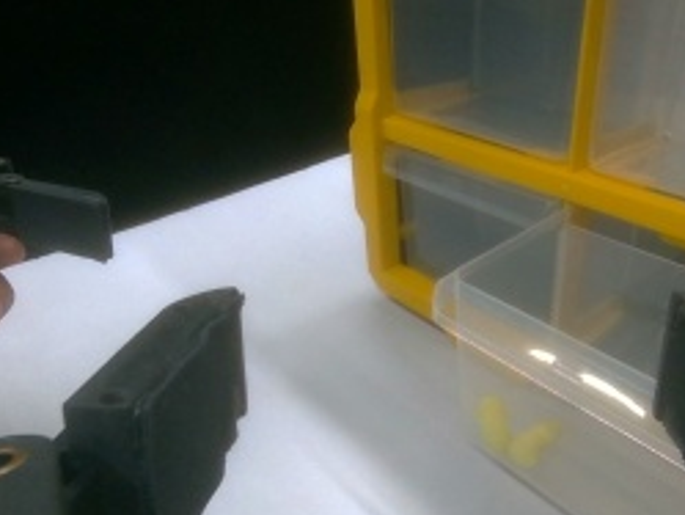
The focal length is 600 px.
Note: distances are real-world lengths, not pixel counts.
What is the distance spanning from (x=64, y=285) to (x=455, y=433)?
305 mm

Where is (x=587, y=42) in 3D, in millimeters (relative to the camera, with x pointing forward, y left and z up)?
(218, -91, 80)

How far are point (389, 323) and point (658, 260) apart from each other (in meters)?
0.18

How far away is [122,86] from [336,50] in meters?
0.20

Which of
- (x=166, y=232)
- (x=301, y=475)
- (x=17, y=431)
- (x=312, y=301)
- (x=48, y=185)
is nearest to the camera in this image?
(x=48, y=185)

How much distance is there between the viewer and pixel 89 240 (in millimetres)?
233

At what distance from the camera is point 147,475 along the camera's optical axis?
0.216 feet

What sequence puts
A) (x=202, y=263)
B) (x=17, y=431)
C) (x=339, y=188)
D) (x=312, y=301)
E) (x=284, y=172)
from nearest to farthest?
(x=17, y=431) → (x=312, y=301) → (x=202, y=263) → (x=339, y=188) → (x=284, y=172)

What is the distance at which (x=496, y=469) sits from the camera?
0.863 feet

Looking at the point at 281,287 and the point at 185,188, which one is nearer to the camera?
the point at 281,287

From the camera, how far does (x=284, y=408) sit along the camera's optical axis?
311 millimetres

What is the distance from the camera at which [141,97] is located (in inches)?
19.56

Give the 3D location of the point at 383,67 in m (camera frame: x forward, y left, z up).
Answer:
(0.318, -0.022, 0.100)

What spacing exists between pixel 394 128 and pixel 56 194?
0.17m

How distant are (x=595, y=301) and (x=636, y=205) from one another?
1.89 inches

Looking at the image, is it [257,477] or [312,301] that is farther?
[312,301]

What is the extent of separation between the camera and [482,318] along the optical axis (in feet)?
0.64

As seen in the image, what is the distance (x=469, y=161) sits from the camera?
11.32 inches

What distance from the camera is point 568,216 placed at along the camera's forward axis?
24.9cm

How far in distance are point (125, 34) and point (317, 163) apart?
205mm

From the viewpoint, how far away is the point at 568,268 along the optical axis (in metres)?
0.25

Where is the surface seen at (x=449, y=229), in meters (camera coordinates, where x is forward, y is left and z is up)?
(0.332, -0.060, 0.015)
